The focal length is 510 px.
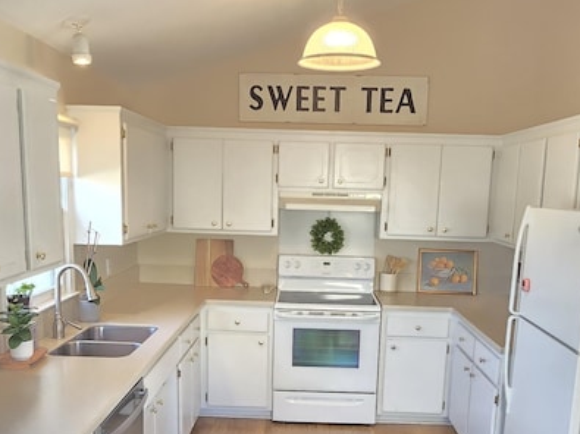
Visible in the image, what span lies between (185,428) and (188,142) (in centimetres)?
206

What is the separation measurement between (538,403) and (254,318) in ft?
6.53

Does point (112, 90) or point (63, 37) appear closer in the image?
point (63, 37)

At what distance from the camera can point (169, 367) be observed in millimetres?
2839

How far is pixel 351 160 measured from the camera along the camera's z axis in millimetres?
3907

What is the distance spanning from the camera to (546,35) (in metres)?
3.97

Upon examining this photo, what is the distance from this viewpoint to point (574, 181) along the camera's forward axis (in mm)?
2637

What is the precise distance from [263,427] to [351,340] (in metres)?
0.89

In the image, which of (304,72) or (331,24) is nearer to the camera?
(331,24)

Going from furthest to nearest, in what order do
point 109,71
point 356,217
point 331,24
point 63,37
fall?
point 356,217 > point 109,71 > point 63,37 > point 331,24

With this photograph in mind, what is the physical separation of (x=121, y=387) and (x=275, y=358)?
5.79ft

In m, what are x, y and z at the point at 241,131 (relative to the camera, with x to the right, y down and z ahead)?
(-0.36, -0.64, 3.94)

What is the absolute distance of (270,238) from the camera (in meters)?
4.31

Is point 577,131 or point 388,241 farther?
point 388,241

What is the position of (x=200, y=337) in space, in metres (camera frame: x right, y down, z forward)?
(-0.64, 0.87, 3.64)

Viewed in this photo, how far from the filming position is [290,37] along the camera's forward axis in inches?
163

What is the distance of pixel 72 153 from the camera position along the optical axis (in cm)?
310

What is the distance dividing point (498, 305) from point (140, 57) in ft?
10.1

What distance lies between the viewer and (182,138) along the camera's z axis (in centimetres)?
397

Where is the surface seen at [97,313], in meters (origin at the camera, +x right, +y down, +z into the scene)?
(-1.12, 0.57, 3.01)

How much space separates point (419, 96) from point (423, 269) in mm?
1406

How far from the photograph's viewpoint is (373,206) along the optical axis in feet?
12.7

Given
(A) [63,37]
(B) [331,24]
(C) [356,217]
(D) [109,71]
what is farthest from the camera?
(C) [356,217]
